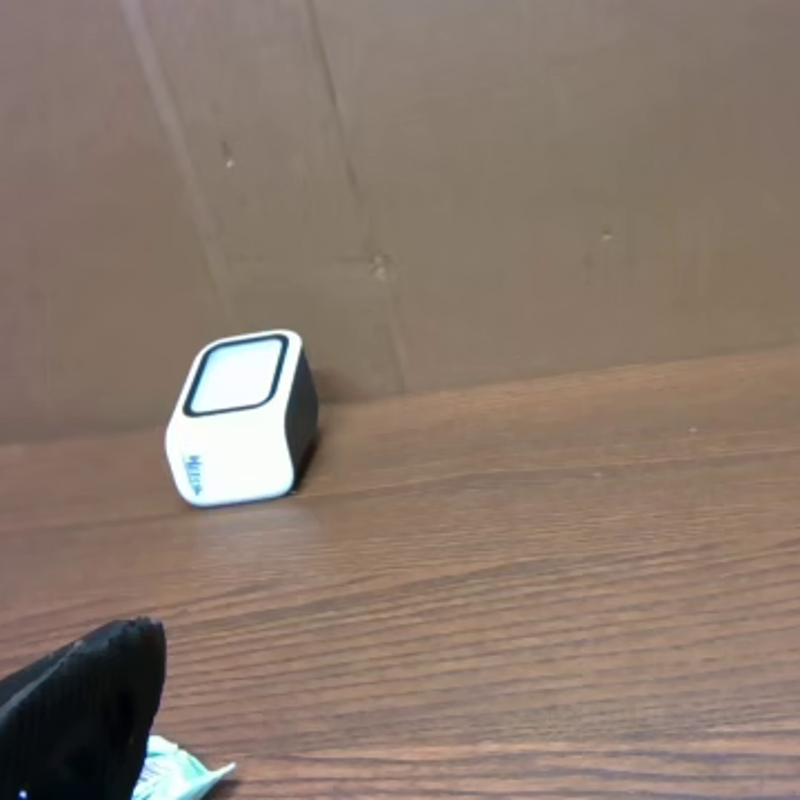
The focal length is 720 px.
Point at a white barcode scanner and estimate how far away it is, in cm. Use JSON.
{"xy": [241, 430], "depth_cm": 50.5}
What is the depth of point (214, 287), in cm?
63.5
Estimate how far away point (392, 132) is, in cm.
56.8
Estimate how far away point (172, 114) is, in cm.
57.3
